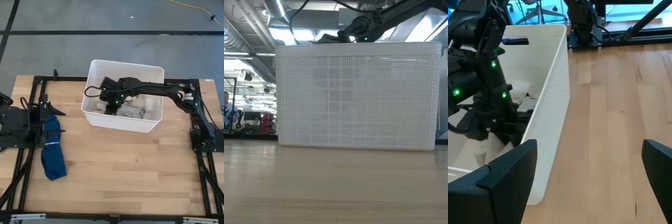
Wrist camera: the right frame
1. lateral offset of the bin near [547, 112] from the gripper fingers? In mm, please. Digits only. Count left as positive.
47
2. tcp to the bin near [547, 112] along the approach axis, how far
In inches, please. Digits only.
10.4
